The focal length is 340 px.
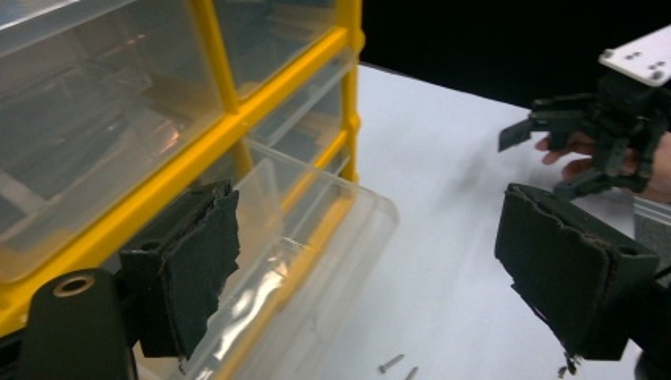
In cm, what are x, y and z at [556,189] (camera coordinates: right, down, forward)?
(19.3, -0.1, 29.8)

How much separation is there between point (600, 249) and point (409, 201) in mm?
357

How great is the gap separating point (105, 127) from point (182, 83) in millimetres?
38

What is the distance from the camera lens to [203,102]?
6.52 inches

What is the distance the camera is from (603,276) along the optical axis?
0.07 m

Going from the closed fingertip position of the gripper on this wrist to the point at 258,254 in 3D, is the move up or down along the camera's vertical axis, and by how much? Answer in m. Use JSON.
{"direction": "down", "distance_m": 0.036}

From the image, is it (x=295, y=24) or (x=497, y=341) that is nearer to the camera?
(x=295, y=24)

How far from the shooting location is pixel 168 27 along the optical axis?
137 mm

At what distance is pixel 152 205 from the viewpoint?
0.15 meters

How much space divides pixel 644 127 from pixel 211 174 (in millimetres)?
370

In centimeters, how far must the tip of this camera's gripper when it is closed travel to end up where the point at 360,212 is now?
5.5

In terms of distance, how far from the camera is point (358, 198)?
6.83 inches

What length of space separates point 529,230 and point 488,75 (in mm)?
774

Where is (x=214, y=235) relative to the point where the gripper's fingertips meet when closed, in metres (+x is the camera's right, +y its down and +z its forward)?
(-0.039, 0.003, -0.031)

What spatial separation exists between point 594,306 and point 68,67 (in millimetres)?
160

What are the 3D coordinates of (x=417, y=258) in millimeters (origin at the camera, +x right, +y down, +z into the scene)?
(88, 74, 369)

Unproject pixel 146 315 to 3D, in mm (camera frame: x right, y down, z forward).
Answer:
(-37, 24, 66)

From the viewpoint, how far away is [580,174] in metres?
0.30

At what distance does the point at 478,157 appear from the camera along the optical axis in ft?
1.54

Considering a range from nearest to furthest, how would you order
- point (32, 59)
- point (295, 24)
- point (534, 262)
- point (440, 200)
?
point (534, 262) → point (32, 59) → point (295, 24) → point (440, 200)

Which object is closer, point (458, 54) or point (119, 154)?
point (119, 154)

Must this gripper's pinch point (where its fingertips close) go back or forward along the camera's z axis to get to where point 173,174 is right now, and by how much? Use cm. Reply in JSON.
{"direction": "forward", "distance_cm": 4.6}

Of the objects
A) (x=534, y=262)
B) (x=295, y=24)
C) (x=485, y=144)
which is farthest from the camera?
(x=485, y=144)

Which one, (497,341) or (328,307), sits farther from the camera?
(497,341)

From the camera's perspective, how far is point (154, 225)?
2.90 inches

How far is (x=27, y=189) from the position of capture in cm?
11.6

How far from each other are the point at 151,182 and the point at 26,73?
6.1 cm
